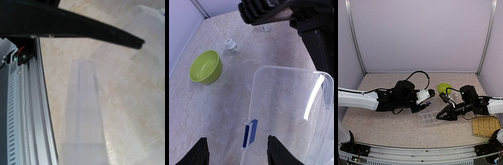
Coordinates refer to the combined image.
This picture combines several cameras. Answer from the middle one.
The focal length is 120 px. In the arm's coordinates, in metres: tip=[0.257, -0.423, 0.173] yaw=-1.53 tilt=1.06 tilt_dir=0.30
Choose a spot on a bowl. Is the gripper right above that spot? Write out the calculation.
Bowl: at (206, 67)
Spot straight below the gripper: (271, 144)
Error right in the picture ≈ -0.174 m
Error up in the picture ≈ 0.245 m
Picture right, in the arm's axes = (cos(yaw), sin(yaw)) = (cos(-1.53), sin(-1.53)) = (0.041, -0.999)
Picture up, in the arm's axes = (-sin(yaw), cos(yaw)) = (0.999, 0.041)
Move = error right × picture right + error up × picture up = -0.174 × (0.041, -0.999) + 0.245 × (0.999, 0.041) = (0.238, 0.184) m
New position = tip + move = (0.257, -0.423) + (0.238, 0.184) = (0.495, -0.239) m
Length of the move = √(0.238² + 0.184²) = 0.301 m
Lined up (within 0.02 m)? 0.301 ≥ 0.02, so no
